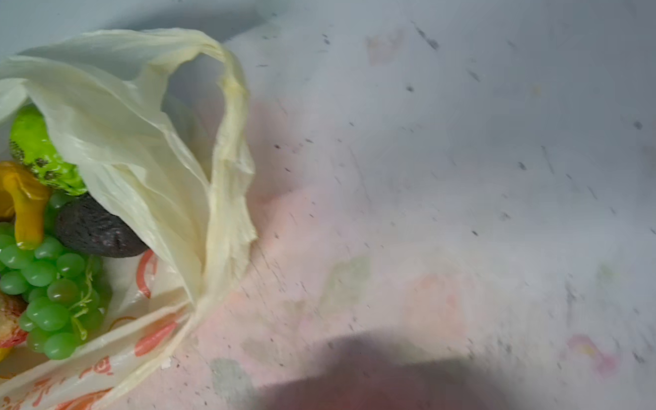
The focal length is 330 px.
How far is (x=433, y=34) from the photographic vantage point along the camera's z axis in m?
0.249

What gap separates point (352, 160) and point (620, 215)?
17.0cm

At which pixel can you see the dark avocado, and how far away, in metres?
(95, 228), 0.261 metres

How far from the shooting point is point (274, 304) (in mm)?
252

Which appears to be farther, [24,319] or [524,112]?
[24,319]

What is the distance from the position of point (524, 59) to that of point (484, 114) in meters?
0.041

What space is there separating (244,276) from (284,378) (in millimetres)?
79

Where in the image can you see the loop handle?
(231,109)

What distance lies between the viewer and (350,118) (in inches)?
10.14

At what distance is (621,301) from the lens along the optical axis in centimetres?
18.6

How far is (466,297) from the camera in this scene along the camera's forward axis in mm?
211

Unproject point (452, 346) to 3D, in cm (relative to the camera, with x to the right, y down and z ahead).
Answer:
(8.2, 8.7, 20.8)

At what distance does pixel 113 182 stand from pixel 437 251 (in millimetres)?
205

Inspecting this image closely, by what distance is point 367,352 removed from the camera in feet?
0.734

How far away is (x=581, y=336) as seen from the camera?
0.188 metres

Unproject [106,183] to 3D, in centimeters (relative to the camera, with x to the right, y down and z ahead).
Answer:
(-13.0, -1.0, 20.3)

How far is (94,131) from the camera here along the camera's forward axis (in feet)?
0.651

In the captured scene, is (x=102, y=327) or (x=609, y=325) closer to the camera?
(x=609, y=325)

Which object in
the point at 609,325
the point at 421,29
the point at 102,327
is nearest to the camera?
the point at 609,325
